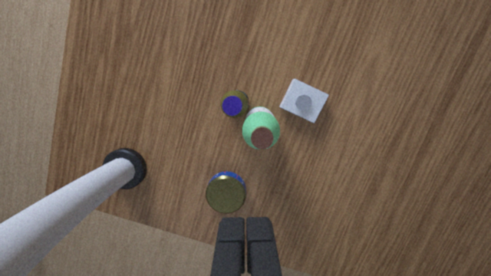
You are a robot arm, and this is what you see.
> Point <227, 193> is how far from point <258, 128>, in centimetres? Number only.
22.2
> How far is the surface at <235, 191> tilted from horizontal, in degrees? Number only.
0
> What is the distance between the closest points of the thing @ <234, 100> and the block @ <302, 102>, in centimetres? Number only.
6.2
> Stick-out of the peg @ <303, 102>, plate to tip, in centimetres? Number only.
0.7
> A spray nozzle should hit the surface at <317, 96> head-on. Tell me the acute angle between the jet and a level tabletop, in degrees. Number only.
90
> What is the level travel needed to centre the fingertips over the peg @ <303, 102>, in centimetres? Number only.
10.3
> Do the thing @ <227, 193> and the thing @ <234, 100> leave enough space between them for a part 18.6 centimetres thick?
No.
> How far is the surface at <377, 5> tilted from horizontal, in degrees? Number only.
0
